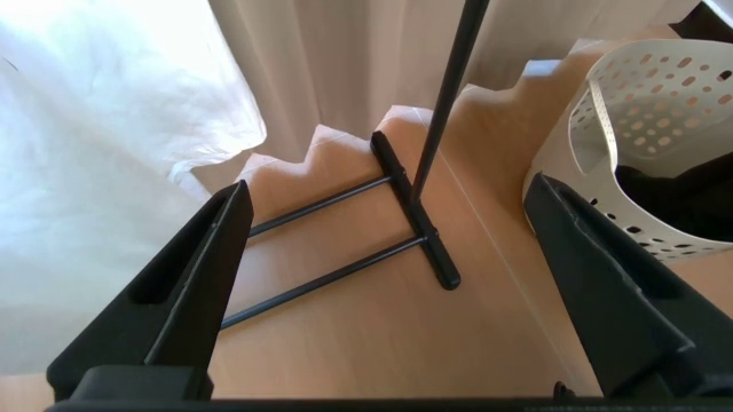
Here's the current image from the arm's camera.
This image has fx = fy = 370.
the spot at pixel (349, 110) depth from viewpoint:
0.836 m
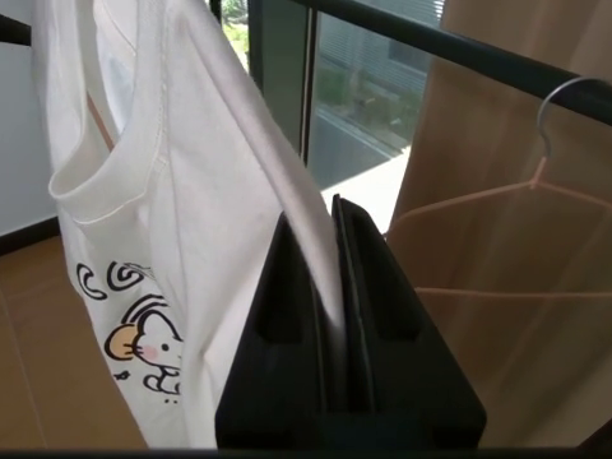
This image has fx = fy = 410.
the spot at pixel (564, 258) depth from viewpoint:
0.577 m
